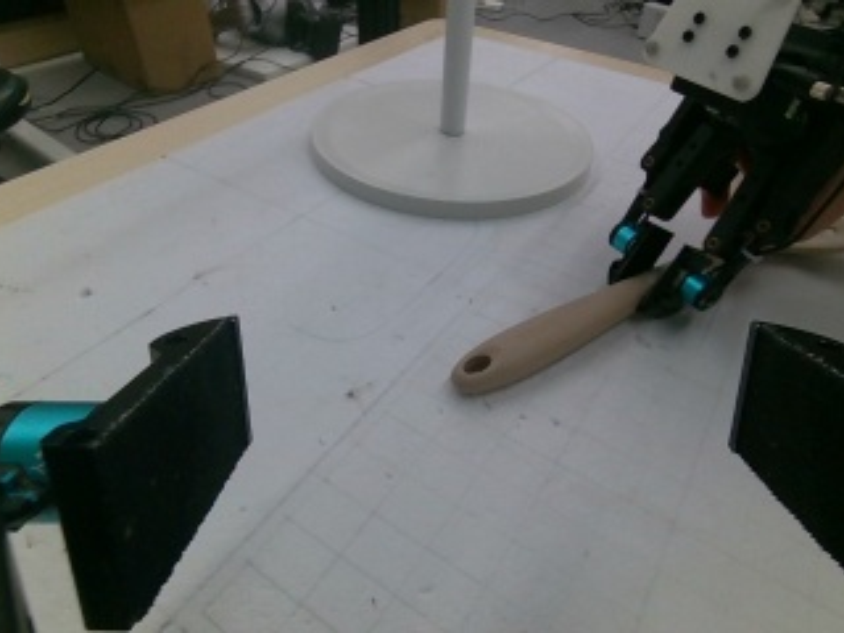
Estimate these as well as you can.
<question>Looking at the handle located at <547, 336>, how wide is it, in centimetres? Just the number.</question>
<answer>2.1</answer>
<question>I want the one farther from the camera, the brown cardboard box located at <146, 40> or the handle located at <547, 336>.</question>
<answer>brown cardboard box</answer>
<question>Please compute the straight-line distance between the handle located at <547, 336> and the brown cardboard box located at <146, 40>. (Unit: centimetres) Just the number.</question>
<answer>213.7</answer>
